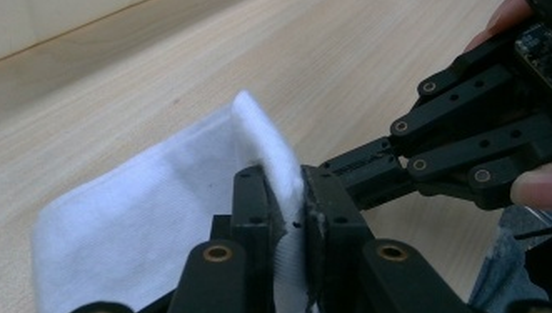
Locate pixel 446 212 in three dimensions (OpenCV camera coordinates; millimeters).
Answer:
(104, 34, 226)

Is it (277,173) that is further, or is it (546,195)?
(546,195)

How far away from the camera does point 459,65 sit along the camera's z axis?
161mm

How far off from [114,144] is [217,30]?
0.337ft

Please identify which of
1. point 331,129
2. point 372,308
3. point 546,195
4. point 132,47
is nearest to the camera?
point 372,308

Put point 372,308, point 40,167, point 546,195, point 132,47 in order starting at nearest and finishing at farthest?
point 372,308
point 546,195
point 40,167
point 132,47

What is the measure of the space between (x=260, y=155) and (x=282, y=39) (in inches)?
6.43

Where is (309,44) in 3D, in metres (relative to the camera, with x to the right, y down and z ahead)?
(0.022, -0.077, 0.254)

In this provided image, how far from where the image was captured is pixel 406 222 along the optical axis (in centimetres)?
21.1

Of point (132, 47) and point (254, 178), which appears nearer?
point (254, 178)

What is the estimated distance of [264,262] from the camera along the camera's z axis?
78 mm

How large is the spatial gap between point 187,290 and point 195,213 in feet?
0.360

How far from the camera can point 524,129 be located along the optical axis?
0.132m

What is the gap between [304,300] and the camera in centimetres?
8.9

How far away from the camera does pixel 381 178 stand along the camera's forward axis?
0.154 m

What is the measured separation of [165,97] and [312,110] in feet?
0.289

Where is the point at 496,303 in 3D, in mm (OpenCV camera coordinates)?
(157, 106, 264)

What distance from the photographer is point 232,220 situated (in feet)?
0.259

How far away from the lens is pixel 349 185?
0.159 meters

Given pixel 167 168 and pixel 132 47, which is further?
pixel 132 47

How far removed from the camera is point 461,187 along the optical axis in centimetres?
14.0

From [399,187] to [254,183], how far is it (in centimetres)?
8.2

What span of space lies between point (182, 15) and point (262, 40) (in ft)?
0.173
